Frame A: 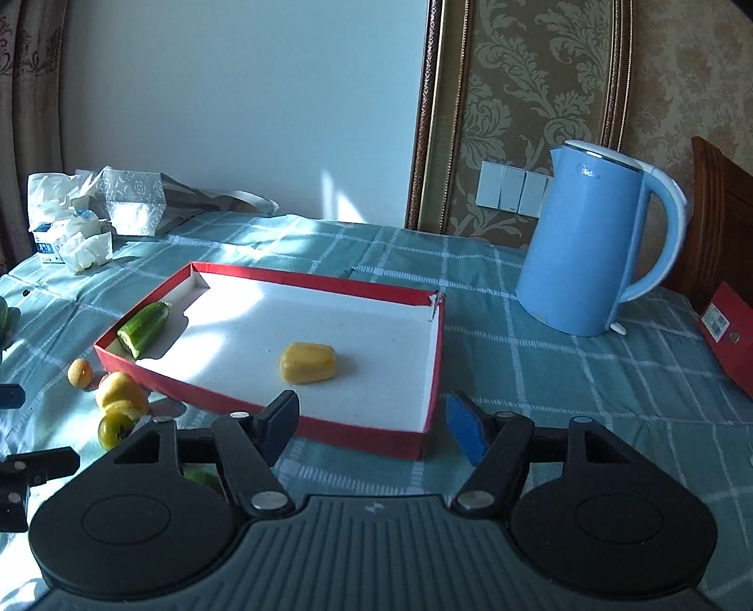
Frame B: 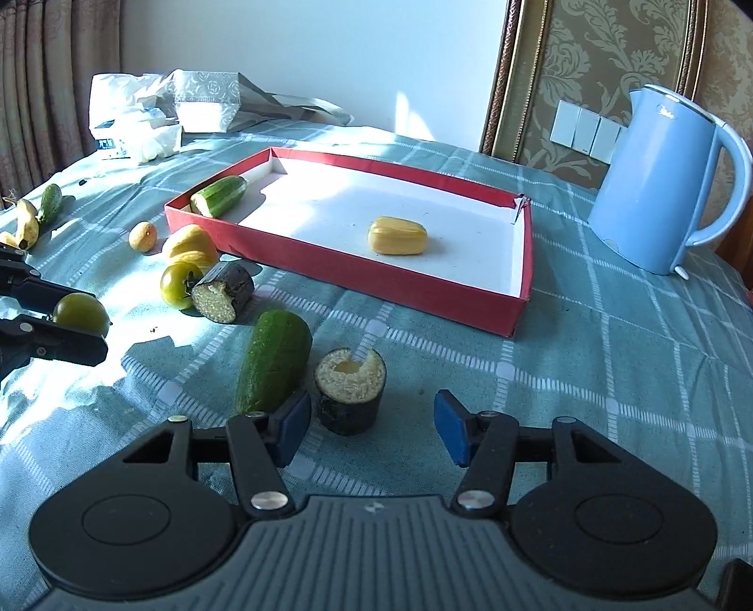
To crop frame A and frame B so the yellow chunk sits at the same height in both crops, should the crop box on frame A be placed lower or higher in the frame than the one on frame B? lower
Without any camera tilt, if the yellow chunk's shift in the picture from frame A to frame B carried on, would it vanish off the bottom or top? top
